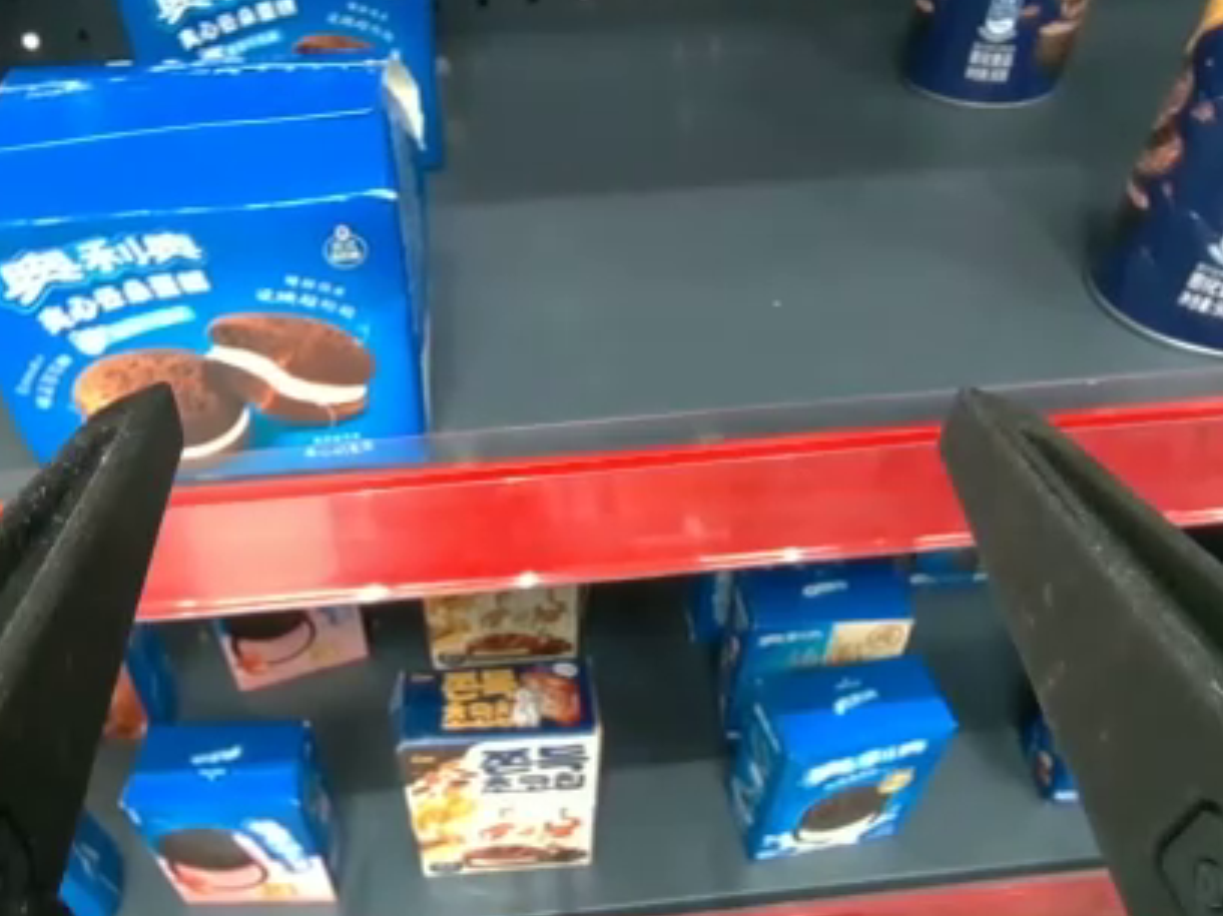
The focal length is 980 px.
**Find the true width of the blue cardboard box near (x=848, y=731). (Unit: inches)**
5.3 inches

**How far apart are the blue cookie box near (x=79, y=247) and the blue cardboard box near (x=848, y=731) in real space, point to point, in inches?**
18.4 inches

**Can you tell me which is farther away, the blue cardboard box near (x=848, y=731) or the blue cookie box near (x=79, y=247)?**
the blue cardboard box

